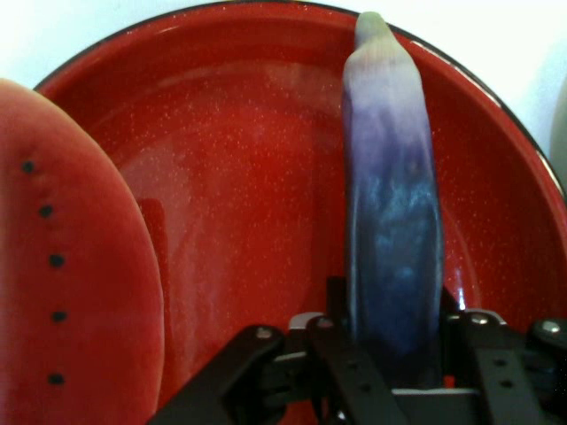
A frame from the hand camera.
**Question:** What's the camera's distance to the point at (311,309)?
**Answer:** About 22.6 centimeters.

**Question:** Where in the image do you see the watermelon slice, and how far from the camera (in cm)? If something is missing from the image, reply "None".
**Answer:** (71,265), 18.1 centimeters

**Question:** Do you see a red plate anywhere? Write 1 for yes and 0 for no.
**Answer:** 1

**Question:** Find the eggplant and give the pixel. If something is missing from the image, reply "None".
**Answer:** (392,240)

